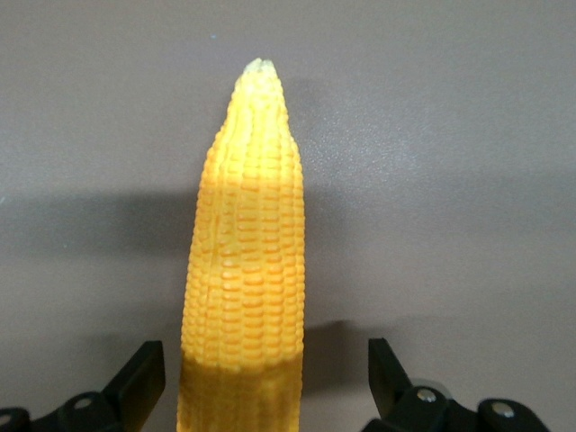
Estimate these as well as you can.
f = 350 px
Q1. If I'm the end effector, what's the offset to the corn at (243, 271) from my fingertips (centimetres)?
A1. left by 0.6, up by 4.6, back by 3.7

